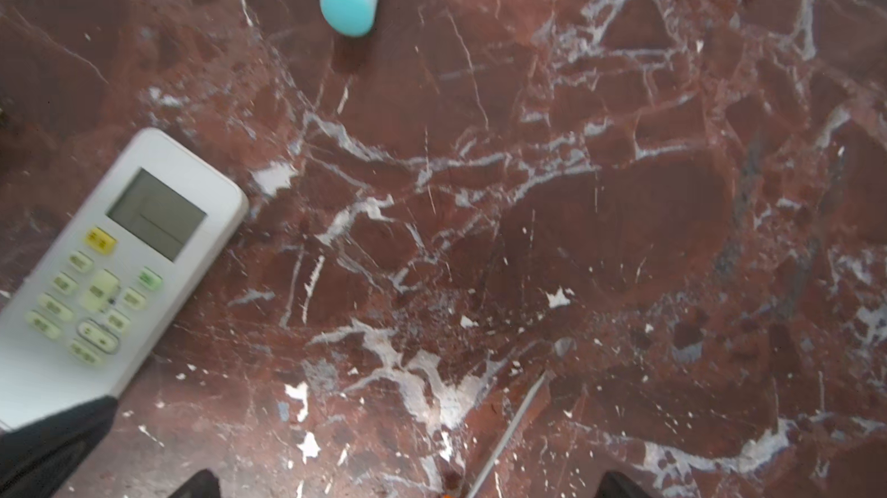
How wide does the long white remote measure? Answer in a sentence. The estimated width of the long white remote is 6 cm.
